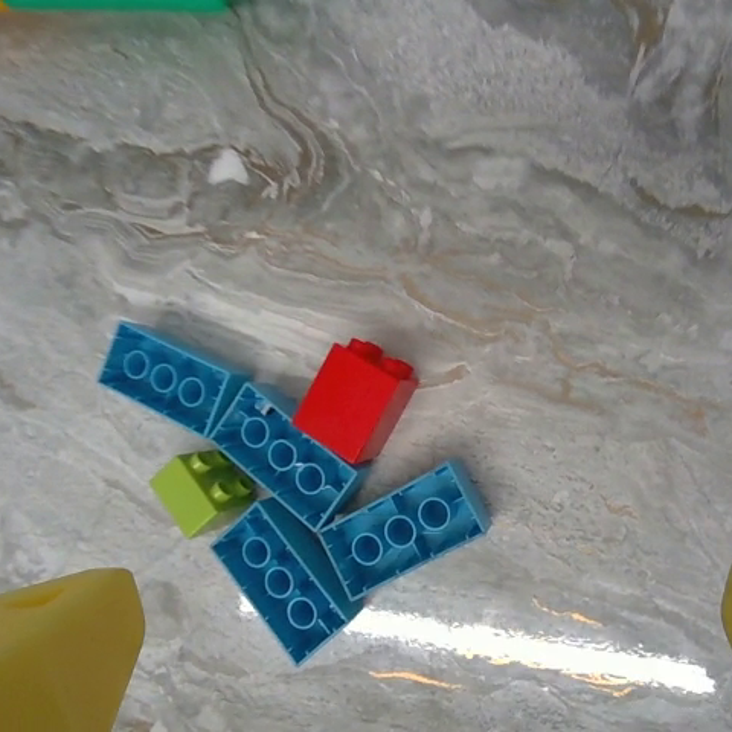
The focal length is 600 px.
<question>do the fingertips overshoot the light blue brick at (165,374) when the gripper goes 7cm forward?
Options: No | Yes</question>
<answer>No</answer>
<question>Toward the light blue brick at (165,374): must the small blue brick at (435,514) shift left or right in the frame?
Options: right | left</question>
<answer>left</answer>
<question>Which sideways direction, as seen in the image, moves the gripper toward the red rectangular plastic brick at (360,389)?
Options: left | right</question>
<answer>left</answer>
